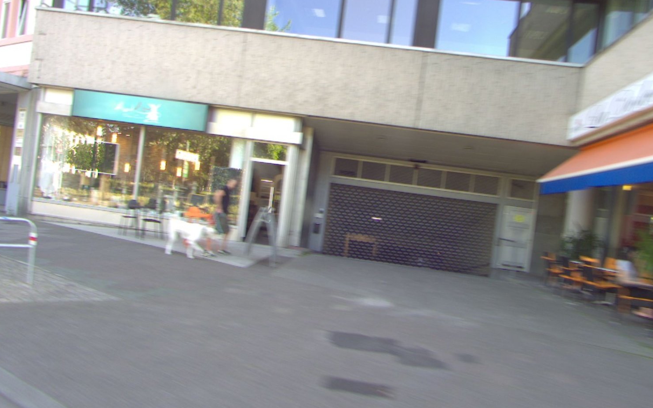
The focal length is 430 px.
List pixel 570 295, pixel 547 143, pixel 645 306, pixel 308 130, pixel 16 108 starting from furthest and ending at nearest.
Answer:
pixel 16 108 > pixel 308 130 > pixel 547 143 > pixel 570 295 > pixel 645 306

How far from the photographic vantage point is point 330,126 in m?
12.2

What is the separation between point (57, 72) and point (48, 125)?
5.28 ft

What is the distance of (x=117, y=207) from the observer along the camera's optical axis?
494 inches

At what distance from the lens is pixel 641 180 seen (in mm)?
6215

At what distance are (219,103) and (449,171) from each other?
24.1 feet

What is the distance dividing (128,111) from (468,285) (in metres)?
9.74

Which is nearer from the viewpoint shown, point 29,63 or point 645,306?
point 645,306

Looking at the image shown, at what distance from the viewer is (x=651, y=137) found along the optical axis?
7.34 meters

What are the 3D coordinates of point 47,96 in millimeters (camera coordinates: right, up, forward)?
(-7777, 2878, 12792)

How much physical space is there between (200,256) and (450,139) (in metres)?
7.01

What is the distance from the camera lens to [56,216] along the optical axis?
1267 cm

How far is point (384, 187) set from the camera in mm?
14256

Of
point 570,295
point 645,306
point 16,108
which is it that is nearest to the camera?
point 645,306

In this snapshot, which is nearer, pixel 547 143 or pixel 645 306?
pixel 645 306

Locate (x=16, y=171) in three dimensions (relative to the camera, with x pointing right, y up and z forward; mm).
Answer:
(-9047, 904, 13409)

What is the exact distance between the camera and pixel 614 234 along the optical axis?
10235 mm

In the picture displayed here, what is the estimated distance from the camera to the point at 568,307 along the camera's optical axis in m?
7.71

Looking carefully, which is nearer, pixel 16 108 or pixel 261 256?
pixel 261 256

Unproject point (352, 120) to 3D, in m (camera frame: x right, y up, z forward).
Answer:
(0.70, 2.09, 11.32)

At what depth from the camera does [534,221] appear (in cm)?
1347

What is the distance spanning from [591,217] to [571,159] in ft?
5.50

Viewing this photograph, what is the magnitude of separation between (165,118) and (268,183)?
665 centimetres
